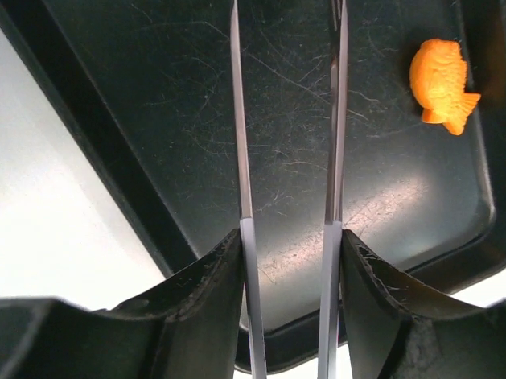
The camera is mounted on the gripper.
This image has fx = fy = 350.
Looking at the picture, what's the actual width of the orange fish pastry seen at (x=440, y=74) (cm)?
The orange fish pastry seen at (x=440, y=74) is roughly 3.3 cm across.
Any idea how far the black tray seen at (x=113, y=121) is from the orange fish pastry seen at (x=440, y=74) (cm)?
Measured point to point, the black tray seen at (x=113, y=121) and the orange fish pastry seen at (x=440, y=74) are 18.9 cm apart.
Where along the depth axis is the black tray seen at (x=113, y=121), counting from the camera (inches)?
The distance from the camera to the black tray seen at (x=113, y=121) is 7.6 in.
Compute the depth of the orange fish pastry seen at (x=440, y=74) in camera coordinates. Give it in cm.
From the lens, the orange fish pastry seen at (x=440, y=74) is about 19.9 cm away.
